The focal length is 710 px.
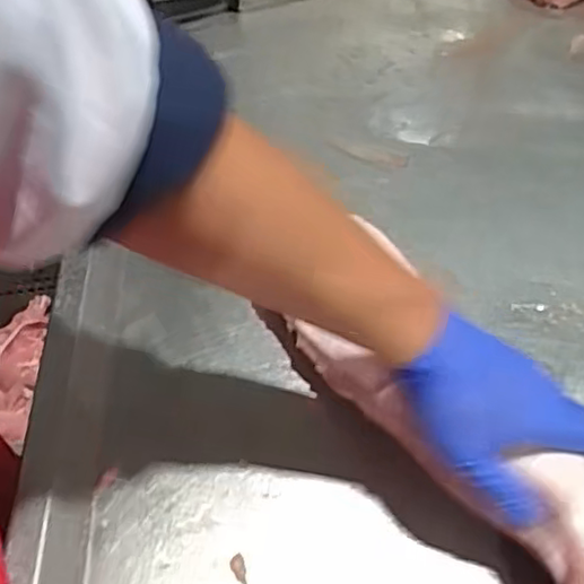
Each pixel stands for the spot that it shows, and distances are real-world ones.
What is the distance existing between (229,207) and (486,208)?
40.9 centimetres

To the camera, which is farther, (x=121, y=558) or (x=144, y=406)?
(x=144, y=406)

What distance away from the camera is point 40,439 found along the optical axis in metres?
0.520

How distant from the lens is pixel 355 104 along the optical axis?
810 mm

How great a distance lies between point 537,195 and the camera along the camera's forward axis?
0.695 metres

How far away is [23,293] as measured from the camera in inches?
46.45

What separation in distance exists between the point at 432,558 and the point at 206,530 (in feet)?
0.508

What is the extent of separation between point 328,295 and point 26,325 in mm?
870

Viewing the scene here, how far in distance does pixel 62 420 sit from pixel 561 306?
417 mm

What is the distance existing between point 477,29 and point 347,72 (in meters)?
0.196

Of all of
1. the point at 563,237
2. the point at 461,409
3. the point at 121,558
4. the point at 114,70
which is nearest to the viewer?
the point at 114,70

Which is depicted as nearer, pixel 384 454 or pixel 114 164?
pixel 114 164

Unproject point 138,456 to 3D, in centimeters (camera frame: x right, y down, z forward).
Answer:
(-11.4, 12.2, 53.1)

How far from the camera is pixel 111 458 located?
527 millimetres

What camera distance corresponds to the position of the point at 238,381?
0.573m

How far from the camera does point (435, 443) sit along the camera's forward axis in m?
0.421

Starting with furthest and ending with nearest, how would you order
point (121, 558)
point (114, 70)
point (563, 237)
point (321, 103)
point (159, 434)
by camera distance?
point (321, 103) → point (563, 237) → point (159, 434) → point (121, 558) → point (114, 70)

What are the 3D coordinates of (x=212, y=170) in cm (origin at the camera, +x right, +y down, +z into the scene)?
(-3.8, -5.9, 34.5)

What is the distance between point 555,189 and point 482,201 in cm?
7.2

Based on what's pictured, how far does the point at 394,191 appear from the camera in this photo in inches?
27.96

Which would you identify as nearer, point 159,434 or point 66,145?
point 66,145

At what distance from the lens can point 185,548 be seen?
490mm

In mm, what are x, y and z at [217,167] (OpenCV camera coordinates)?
(-36, -60, 345)
